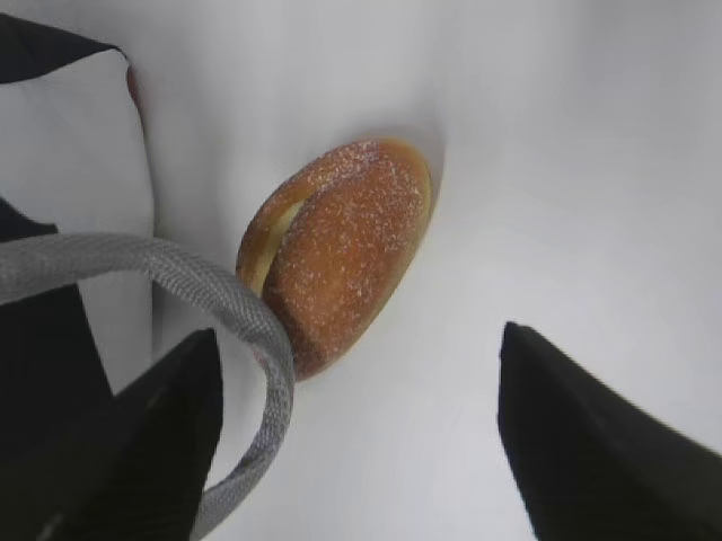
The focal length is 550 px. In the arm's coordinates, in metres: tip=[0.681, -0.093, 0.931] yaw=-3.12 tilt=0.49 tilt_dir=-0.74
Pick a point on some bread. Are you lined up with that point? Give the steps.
Bread: at (344, 249)
Going straight down, the gripper lands at: (463, 276)
Error right in the image ≈ -0.036 m
Error up in the image ≈ 0.018 m
Image right, in the arm's axes = (cos(yaw), sin(yaw)) = (cos(-3.12), sin(-3.12)) = (-1.000, -0.022)
Image up, in the arm's axes = (-sin(yaw), cos(yaw)) = (0.022, -1.000)
Move = error right × image right + error up × image up = -0.036 × (-1.000, -0.022) + 0.018 × (0.022, -1.000) = (0.036, -0.017) m
Target = tip + move = (0.681, -0.093) + (0.036, -0.017) = (0.717, -0.110) m
Distance to move = √(0.036² + (-0.017)²) = 0.040 m
Lined up (within 0.02 m)? 0.040 ≥ 0.02, so no
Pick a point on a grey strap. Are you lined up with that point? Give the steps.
Grey strap: at (216, 293)
Going straight down, the gripper lands at: (463, 276)
Error right in the image ≈ -0.066 m
Error up in the image ≈ 0.005 m (measured parallel to the ground, though from here the point appears below the landing spot)
Image right, in the arm's axes = (cos(yaw), sin(yaw)) = (cos(-3.12), sin(-3.12)) = (-1.000, -0.022)
Image up, in the arm's axes = (-sin(yaw), cos(yaw)) = (0.022, -1.000)
Move = error right × image right + error up × image up = -0.066 × (-1.000, -0.022) + 0.005 × (0.022, -1.000) = (0.066, -0.004) m
Target = tip + move = (0.681, -0.093) + (0.066, -0.004) = (0.747, -0.097) m
Distance to move = √(0.066² + (-0.004)²) = 0.066 m
Lined up (within 0.02 m)? 0.066 ≥ 0.02, so no
